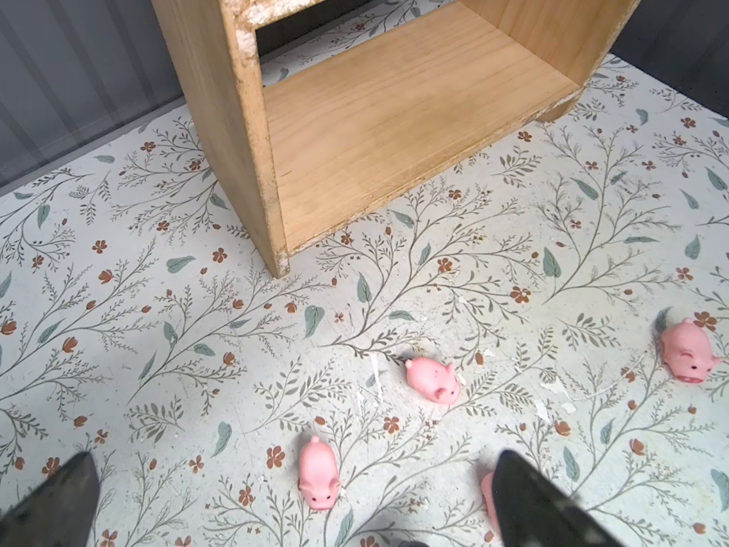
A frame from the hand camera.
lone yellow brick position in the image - lone yellow brick not visible
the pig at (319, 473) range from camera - 32.3 centimeters
